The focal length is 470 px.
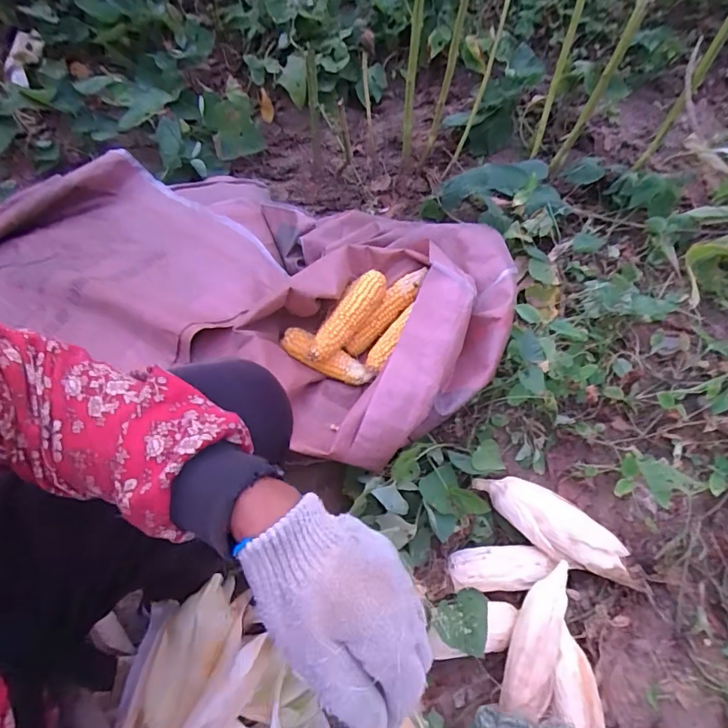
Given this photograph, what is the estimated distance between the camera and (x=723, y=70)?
1.544 meters

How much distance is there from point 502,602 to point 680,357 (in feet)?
1.665

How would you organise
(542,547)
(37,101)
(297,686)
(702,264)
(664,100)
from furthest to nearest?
(664,100), (37,101), (702,264), (542,547), (297,686)

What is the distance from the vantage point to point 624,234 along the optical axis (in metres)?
1.082

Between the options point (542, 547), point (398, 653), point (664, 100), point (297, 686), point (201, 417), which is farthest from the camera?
point (664, 100)

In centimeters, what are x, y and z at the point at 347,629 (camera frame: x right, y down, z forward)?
(-0.9, 14.4, 25.8)

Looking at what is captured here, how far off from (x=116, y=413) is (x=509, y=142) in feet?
4.352

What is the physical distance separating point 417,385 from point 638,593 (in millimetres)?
448

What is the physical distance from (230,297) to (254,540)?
1.953 feet

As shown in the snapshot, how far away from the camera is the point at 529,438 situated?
75.8 centimetres

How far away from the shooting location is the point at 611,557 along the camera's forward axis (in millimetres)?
655

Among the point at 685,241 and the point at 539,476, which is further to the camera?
the point at 685,241

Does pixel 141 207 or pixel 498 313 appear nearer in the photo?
pixel 498 313

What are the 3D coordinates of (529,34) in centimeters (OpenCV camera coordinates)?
(55.3, -110.3, 159.0)

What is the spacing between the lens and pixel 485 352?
725 millimetres

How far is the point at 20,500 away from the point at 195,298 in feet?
1.511

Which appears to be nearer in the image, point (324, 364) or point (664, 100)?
point (324, 364)

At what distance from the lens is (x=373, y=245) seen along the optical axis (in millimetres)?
849

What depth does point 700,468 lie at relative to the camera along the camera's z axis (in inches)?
30.38

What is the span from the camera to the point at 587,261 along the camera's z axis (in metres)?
1.024

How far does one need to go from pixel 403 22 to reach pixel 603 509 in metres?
1.345

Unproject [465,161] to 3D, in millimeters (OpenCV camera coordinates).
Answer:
(277, -552, 1291)

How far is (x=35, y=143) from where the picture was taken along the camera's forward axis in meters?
1.225
